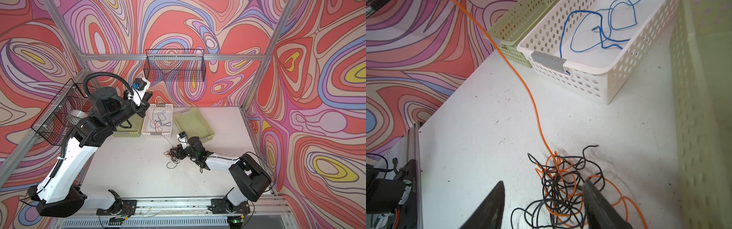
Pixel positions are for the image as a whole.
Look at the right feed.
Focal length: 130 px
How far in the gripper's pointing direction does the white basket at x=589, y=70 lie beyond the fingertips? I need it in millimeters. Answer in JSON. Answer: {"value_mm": 101}
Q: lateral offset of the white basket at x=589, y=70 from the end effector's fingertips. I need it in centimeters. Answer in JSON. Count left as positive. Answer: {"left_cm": -6.1}
